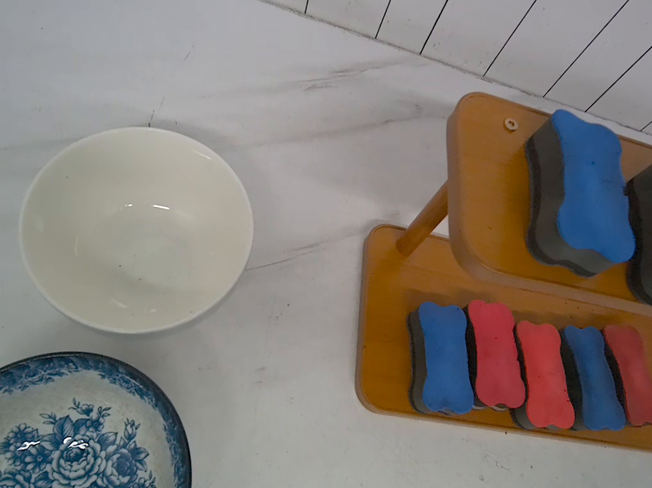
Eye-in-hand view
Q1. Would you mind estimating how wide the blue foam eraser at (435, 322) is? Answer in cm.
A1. Approx. 3.6 centimeters

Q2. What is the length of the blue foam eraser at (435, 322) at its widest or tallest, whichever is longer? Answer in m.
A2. Approx. 0.067 meters

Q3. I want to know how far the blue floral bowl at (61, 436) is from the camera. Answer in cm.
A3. Approx. 23.1 centimeters

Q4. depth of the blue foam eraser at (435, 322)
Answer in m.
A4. Approx. 0.297 meters

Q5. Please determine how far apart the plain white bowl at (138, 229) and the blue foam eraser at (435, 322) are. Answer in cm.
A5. Approx. 21.0 centimeters

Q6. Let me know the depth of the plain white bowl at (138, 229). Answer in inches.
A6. Approx. 11.3 inches

